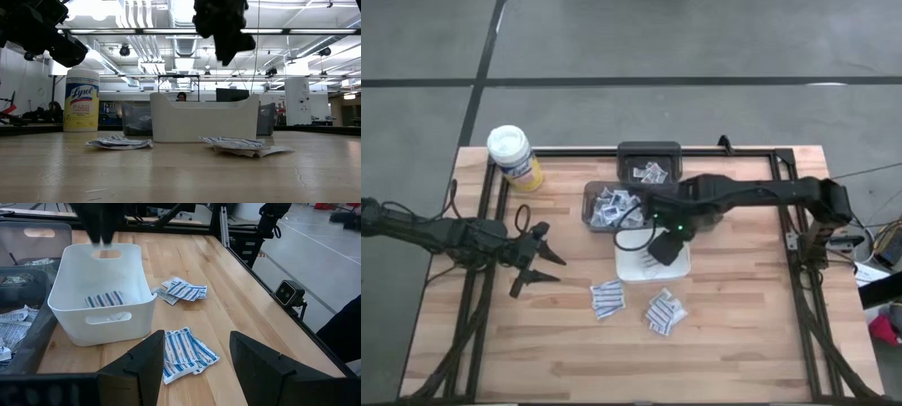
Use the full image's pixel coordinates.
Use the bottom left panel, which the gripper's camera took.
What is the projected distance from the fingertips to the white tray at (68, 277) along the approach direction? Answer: 8.5 in in the pointing direction.
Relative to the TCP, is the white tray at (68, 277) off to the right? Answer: No.
